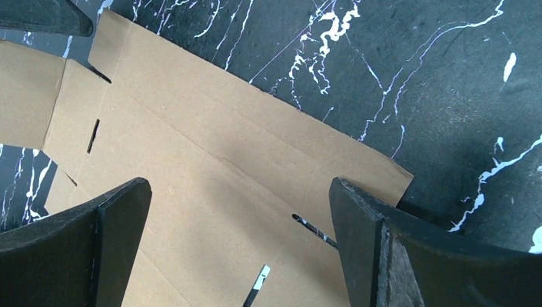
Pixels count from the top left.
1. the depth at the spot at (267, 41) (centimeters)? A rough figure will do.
Looks like 18 cm.
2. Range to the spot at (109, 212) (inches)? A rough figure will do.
Somewhere near 4 in.
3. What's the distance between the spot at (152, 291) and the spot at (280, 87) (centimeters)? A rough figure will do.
approx 16 cm
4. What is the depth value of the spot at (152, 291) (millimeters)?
The depth is 220 mm.
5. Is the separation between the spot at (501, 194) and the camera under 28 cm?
Yes.
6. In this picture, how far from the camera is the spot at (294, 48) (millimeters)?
The depth is 169 mm.
